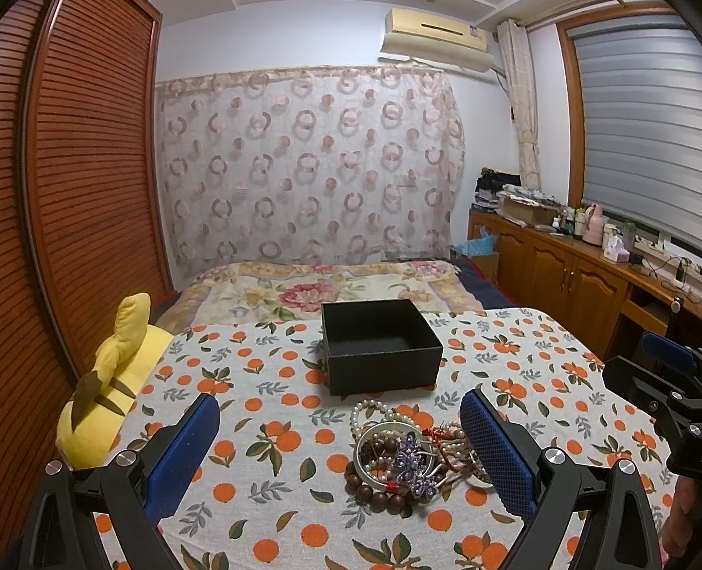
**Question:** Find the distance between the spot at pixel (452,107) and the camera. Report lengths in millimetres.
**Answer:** About 1971 mm.

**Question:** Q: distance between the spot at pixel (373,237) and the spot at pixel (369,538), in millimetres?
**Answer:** About 2204 mm.

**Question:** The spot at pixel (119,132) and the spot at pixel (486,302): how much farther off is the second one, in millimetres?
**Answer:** About 460 mm.

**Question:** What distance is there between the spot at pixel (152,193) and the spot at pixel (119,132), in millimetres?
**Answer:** About 348 mm.

